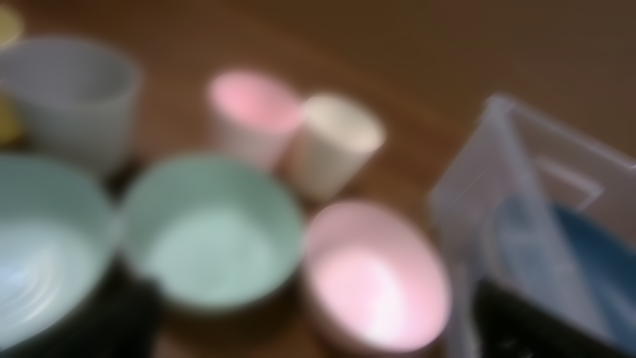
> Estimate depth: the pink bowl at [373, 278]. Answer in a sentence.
The distance between the lens and the pink bowl at [373, 278] is 28.1 cm.
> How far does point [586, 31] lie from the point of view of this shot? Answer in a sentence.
Point [586, 31] lies at roughly 47.8 cm from the camera.
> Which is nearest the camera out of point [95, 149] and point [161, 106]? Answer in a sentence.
Of point [95, 149] and point [161, 106], the camera is closer to point [95, 149].
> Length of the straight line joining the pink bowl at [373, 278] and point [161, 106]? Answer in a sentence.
A string stretched from the pink bowl at [373, 278] to point [161, 106] would measure 27.1 cm.
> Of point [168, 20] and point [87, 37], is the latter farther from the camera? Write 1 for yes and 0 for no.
0
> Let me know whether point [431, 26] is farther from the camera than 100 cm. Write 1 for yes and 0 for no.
0
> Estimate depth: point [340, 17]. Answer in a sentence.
Seen from the camera, point [340, 17] lies at a depth of 55.3 cm.
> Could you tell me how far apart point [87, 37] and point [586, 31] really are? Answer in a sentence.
Taking depth into account, point [87, 37] and point [586, 31] are 67.9 cm apart.
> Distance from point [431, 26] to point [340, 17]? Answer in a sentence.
The actual distance between point [340, 17] and point [431, 26] is close to 15.3 cm.
